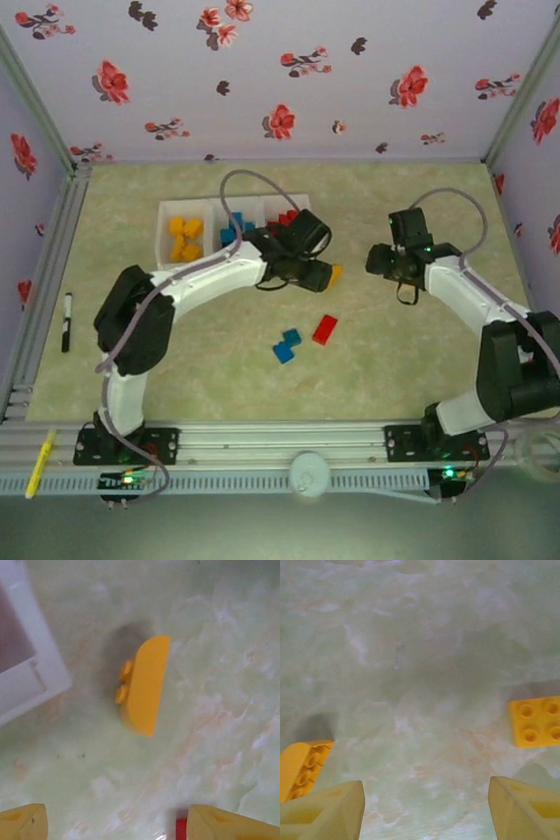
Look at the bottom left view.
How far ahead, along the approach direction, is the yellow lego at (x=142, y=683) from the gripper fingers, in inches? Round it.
Roughly 3 in ahead of the tips.
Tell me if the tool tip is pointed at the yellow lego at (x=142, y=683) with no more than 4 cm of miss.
yes
